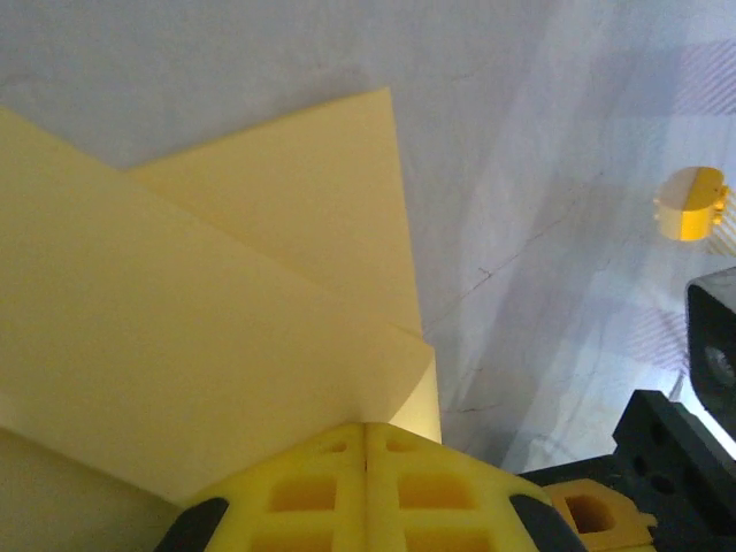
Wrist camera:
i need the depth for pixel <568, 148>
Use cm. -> 15.5 centimeters, roughly.
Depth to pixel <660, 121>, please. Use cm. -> The camera is 24.8 centimeters from pixel <660, 121>.
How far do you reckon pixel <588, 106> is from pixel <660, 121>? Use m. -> Around 0.123 meters.
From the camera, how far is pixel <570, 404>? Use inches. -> 8.6 inches, roughly.
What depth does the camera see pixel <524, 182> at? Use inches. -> Estimated at 5.3 inches.
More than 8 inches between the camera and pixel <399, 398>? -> No
